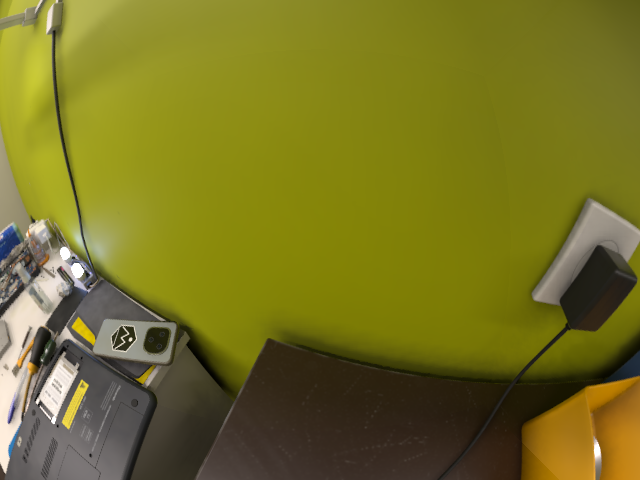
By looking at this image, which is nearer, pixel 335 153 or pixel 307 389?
pixel 335 153

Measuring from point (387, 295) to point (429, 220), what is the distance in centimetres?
6.8

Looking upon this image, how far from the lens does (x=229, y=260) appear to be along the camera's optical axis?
0.201m

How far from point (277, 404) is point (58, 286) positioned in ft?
1.880

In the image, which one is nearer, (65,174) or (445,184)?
(445,184)

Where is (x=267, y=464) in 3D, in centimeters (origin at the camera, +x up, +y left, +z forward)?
(-17.5, 4.1, 12.9)

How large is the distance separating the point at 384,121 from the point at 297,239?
0.095m

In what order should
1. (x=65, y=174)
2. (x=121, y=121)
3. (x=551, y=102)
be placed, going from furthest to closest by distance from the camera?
(x=65, y=174), (x=121, y=121), (x=551, y=102)

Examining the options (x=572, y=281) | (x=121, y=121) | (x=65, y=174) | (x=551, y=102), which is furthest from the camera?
(x=65, y=174)

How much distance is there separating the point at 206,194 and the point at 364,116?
0.125m

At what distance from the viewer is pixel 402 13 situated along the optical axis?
0.233 feet

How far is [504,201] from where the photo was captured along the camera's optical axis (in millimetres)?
106

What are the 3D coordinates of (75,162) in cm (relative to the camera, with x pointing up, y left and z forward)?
(11.2, 35.2, 20.8)

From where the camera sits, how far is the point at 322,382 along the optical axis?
7.64 inches

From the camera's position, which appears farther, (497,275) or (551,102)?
(497,275)

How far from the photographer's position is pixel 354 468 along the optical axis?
129 mm

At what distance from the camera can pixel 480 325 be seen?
161 mm

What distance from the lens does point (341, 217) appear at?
145mm

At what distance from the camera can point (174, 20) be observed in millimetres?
90

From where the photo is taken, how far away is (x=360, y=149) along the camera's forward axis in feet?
0.386

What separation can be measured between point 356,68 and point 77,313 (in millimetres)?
594

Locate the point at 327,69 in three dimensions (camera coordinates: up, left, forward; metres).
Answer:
(0.083, -0.004, 0.098)

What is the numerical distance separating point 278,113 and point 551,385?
392mm
